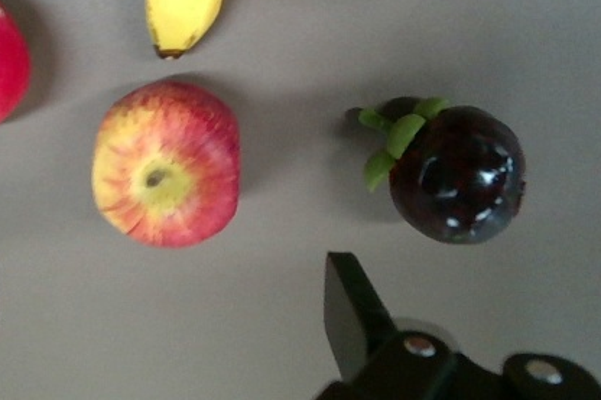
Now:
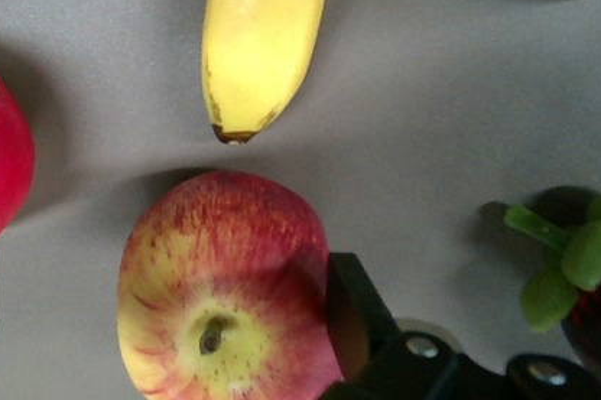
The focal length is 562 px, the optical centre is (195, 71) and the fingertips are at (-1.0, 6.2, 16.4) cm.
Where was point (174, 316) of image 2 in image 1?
[132, 160]
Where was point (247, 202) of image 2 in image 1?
[189, 98]
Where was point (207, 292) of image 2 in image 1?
[156, 148]
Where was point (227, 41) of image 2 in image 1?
out of view
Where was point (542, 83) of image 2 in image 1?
[389, 24]
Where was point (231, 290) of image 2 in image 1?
[172, 148]
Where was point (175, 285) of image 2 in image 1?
[136, 140]
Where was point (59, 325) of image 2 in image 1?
[49, 195]
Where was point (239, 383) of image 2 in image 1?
[167, 209]
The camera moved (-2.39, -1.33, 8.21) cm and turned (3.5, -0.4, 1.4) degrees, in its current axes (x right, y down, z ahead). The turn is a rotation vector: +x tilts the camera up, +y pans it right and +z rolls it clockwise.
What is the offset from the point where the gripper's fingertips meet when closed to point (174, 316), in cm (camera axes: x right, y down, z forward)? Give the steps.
Match in image 1: (132, 160)
Lens distortion: small
Corrected for the turn = (132, 160) rotated by (-3.5, 0.4, -1.4) degrees = (138, 197)
Disparity in y = 197 - 316 = -119 px
Pixels from centre = 197 - 71 = 126 px
Depth = (focal length * move down - pixels from centre * move ahead) / disparity = (562 * (-1.33) - 126 * 8.21) / (-119) = (-747.46 - 1034.46) / (-119) = -1781.92 / (-119) = 15.0 cm
Right of the camera = (x - centre x) * depth / focal length = (174 - 195) * 15.0 / 562 = -0.6 cm
Down from the camera = (y - centre y) * depth / focal length = (316 - 71) * 15.0 / 562 = 6.5 cm
From the fingertips = (right, down, depth) - fingertips = (-0.6, 6.5, 15.0) - (-1.0, 6.2, 16.4) = (0.4, 0.3, -1.4) cm
Would the fingertips close on that exact spot? yes
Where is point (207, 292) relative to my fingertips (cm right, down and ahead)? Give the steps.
Match in image 1: (156, 148)
Lens distortion: small
Corrected for the turn = (156, 148) rotated by (-3.5, 0.4, -1.4) degrees = (162, 184)
Disparity in y = 184 - 292 = -108 px
Pixels from centre = 184 - 71 = 113 px
Depth = (focal length * move down - pixels from centre * move ahead) / disparity = (562 * (-1.33) - 113 * 8.21) / (-108) = (-747.46 - 927.73) / (-108) = -1675.19 / (-108) = 15.5 cm
Right of the camera = (x - centre x) * depth / focal length = (207 - 195) * 15.5 / 562 = 0.3 cm
Down from the camera = (y - centre y) * depth / focal length = (292 - 71) * 15.5 / 562 = 6.1 cm
From the fingertips = (right, down, depth) - fingertips = (0.3, 6.1, 15.5) - (-1.0, 6.2, 16.4) = (1.3, -0.1, -0.9) cm
Would the fingertips close on that exact spot? yes
